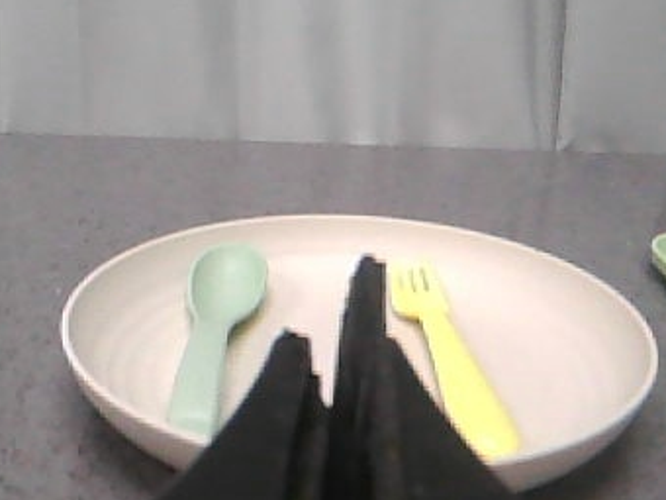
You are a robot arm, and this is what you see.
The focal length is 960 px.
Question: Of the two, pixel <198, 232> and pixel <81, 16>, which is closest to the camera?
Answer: Pixel <198, 232>

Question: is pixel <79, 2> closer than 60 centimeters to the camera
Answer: No

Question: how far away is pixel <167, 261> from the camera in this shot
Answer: 43.9 centimeters

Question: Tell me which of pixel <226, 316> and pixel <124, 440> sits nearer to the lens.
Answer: Pixel <124, 440>

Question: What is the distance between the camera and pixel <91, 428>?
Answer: 35.2 centimeters

